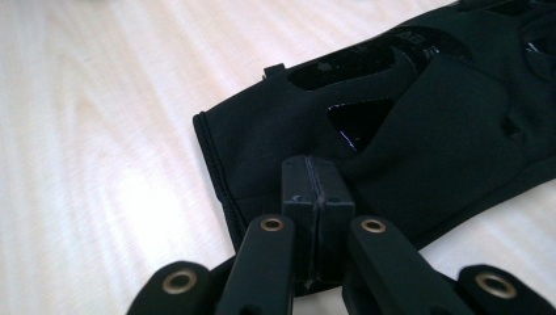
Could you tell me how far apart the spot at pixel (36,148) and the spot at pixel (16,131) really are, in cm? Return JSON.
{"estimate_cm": 1.9}
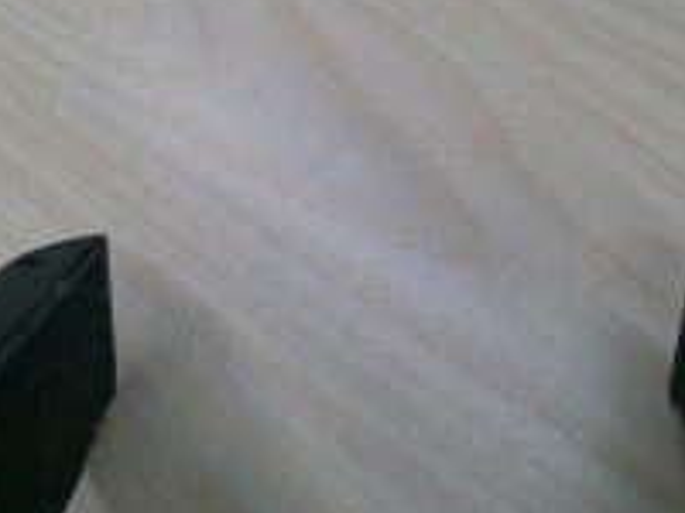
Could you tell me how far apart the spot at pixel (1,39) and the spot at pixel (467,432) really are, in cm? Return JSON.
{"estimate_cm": 10.5}
